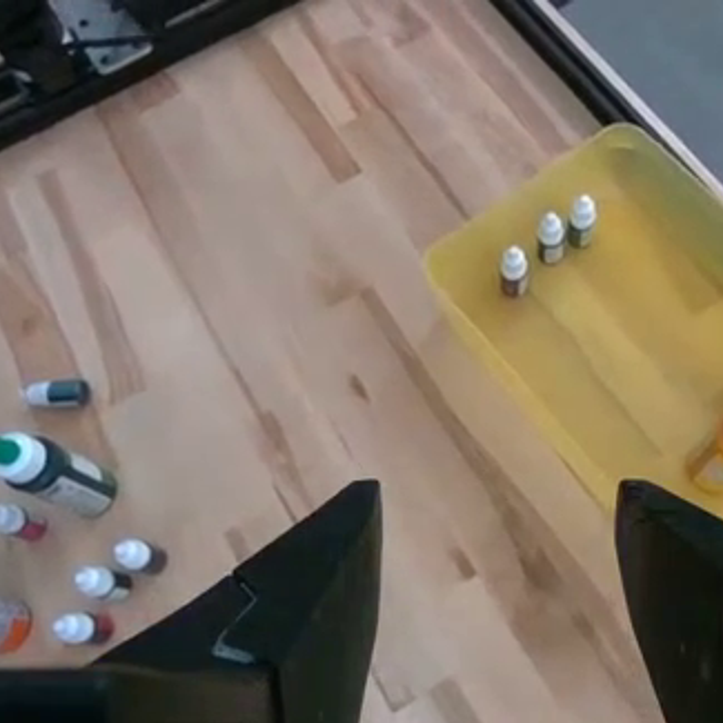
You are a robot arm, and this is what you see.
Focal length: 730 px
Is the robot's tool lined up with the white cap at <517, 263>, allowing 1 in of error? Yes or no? No
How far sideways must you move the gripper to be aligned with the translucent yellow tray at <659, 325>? The left/right displacement of the translucent yellow tray at <659, 325> relative to the tool tip is 5.5 in right.
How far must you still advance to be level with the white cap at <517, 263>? The approach-axis offset between the TCP and the white cap at <517, 263> is 15.9 in.
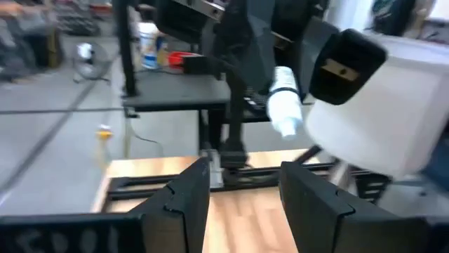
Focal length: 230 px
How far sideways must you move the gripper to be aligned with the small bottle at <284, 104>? The left/right displacement of the small bottle at <284, 104> relative to the tool tip is 0.7 in right.
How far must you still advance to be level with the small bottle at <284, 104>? The approach-axis offset between the TCP and the small bottle at <284, 104> is 0.6 in.
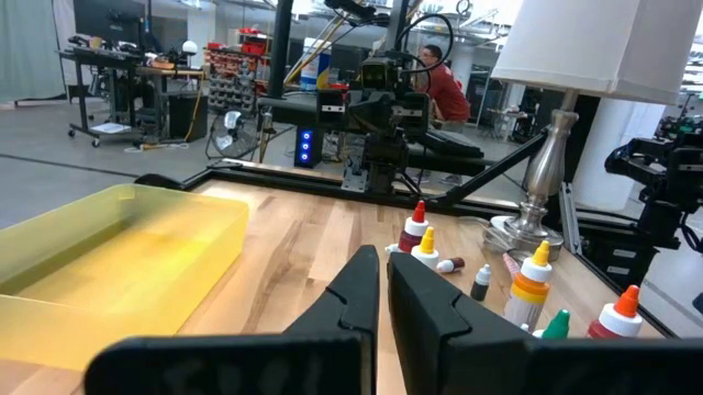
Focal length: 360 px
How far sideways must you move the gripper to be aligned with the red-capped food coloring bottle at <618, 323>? The left/right displacement of the red-capped food coloring bottle at <618, 323> relative to the tool tip is 8.4 in right.
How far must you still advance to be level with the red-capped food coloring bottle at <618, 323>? The approach-axis offset between the TCP and the red-capped food coloring bottle at <618, 323> is 5.9 in.
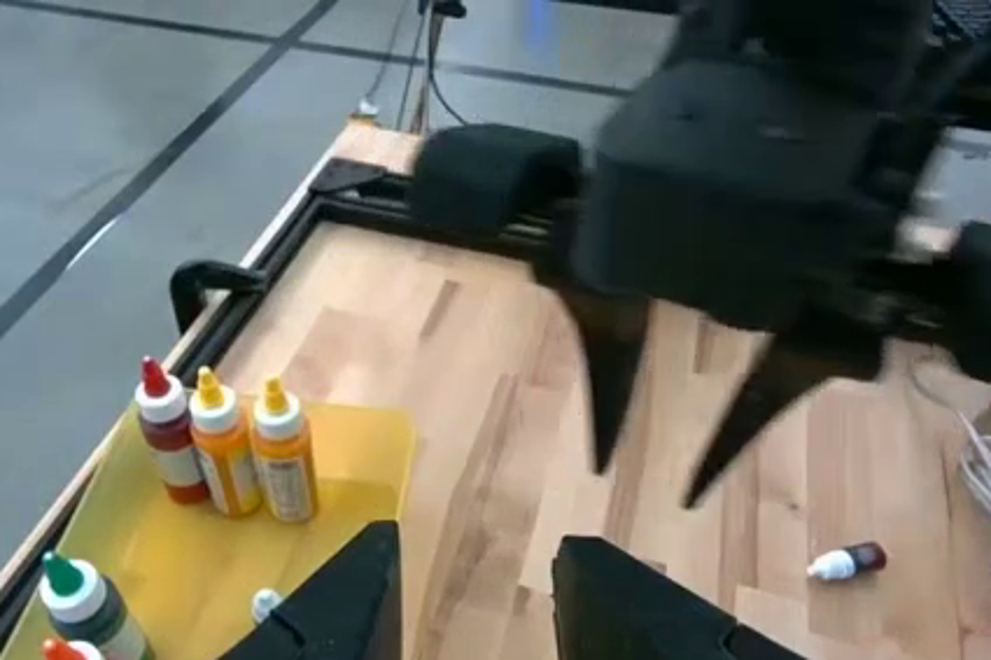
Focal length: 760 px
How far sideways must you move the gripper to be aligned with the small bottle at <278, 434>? The left/right displacement of the small bottle at <278, 434> relative to the tool tip is 3.6 in left.
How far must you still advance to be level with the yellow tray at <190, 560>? The approach-axis offset between the TCP and the yellow tray at <190, 560> is 13.0 in.
